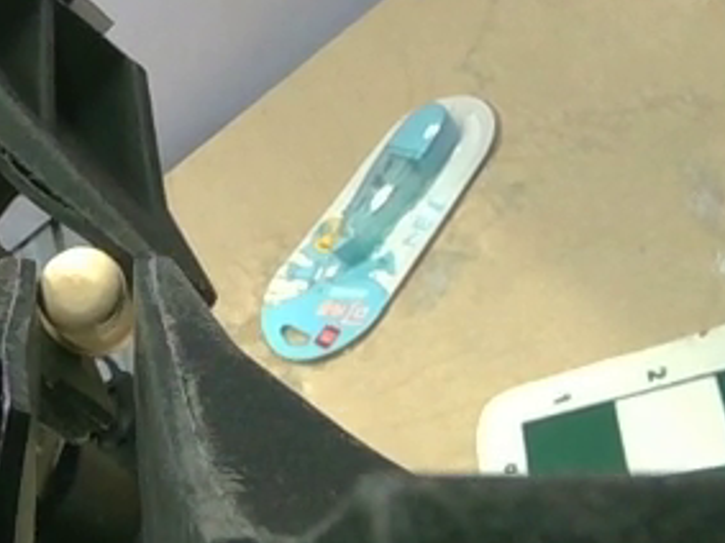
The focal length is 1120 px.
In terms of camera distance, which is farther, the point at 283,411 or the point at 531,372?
the point at 531,372

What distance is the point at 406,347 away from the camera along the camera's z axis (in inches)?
21.10

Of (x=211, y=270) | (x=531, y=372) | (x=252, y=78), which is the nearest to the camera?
(x=531, y=372)

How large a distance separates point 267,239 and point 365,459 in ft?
1.83

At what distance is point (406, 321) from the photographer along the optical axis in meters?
0.54

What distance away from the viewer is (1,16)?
0.19 metres

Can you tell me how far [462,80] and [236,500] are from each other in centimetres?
57.2

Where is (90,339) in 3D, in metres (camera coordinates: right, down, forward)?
(-0.038, 0.010, 0.153)

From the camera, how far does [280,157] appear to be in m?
0.68

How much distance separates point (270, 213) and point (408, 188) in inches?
3.85

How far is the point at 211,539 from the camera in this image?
6.3 cm

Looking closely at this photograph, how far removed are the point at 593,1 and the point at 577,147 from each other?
101mm

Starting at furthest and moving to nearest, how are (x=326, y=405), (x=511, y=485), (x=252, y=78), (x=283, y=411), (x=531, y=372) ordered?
(x=252, y=78)
(x=326, y=405)
(x=531, y=372)
(x=283, y=411)
(x=511, y=485)

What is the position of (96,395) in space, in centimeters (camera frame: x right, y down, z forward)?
(-3.8, 1.8, 15.8)

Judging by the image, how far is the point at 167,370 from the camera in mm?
102

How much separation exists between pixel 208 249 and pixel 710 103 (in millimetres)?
282

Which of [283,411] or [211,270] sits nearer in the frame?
[283,411]

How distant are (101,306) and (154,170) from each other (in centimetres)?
4.8

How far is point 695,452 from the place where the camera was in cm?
44.1

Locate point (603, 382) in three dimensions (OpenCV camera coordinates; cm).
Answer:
(8.9, 4.2, 47.1)

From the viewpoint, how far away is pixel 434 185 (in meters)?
0.58

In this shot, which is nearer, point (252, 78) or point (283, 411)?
point (283, 411)

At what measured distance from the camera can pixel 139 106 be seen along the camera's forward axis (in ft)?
0.68
